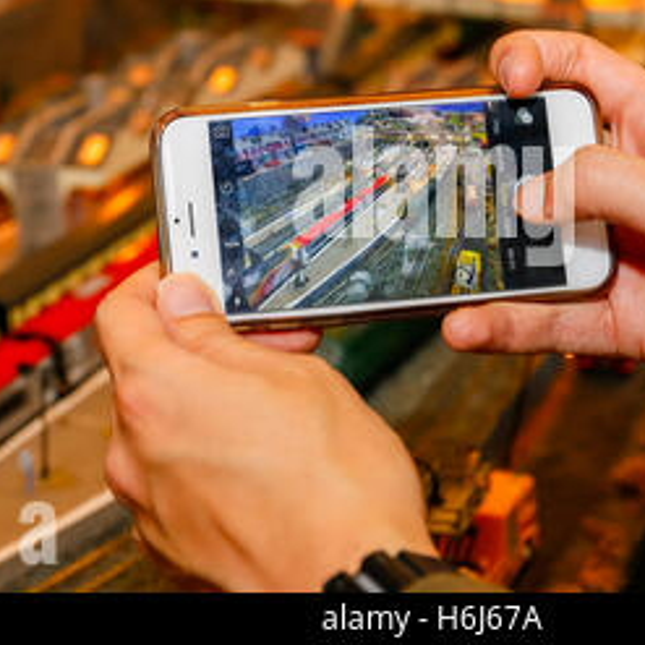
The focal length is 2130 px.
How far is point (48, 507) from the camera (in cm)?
74.2
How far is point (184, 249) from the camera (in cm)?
63.7
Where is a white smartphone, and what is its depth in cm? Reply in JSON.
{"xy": [372, 204], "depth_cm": 66.3}
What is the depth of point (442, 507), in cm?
72.8
